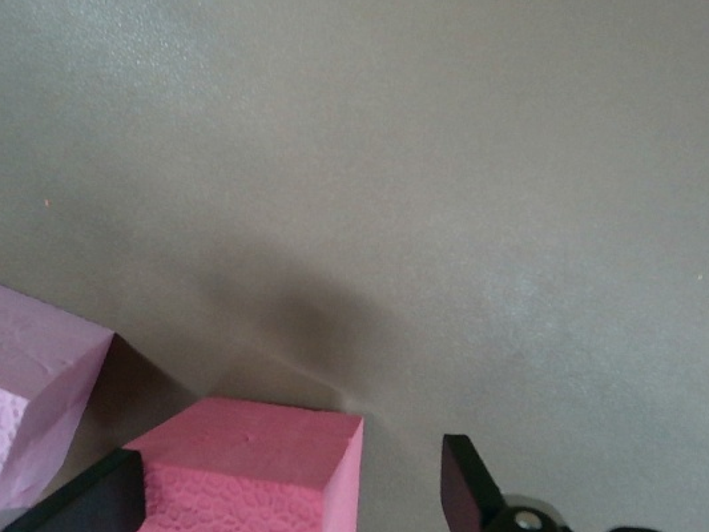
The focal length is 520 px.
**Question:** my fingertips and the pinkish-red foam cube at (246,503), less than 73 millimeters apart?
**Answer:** Yes.

